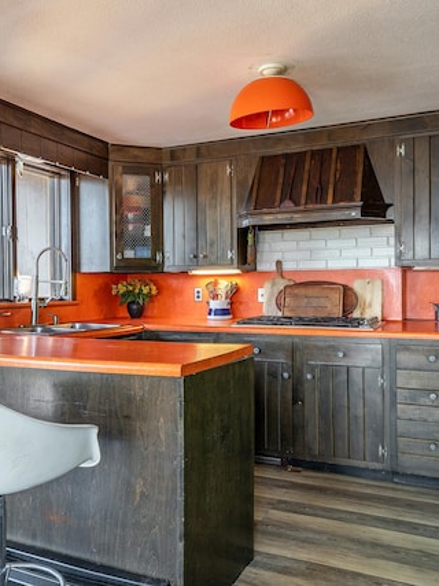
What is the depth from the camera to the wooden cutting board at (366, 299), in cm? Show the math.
Edges: (367, 278), (367, 318)
True size across the line of sight: about 28.0 cm
Apparent size = 318 - 278 = 40 px
Focal length: about 530 px
Depth = focal length * true size / apparent size = 530 * 28.0 / 40 = 371.0 cm
